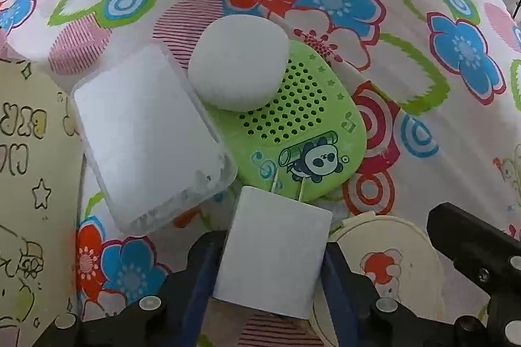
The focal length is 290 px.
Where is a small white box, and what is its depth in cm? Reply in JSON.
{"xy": [276, 240], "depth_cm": 10.8}
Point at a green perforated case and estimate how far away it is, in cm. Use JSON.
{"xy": [308, 135], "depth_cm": 14.3}
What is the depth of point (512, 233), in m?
0.144
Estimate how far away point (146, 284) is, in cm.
12.9
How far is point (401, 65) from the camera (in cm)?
16.7
